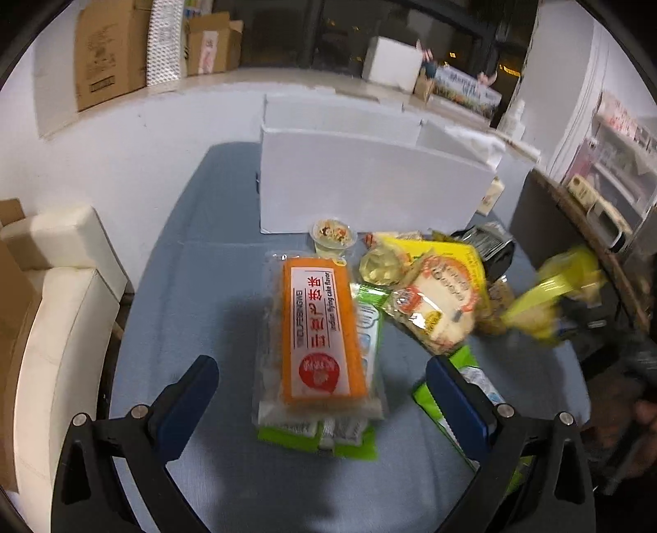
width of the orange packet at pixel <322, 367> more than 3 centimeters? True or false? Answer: True.
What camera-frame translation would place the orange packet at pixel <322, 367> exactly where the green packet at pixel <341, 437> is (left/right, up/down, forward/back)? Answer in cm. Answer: 1.2 centimeters to the right / 5.0 centimeters down / 0.8 centimeters back.
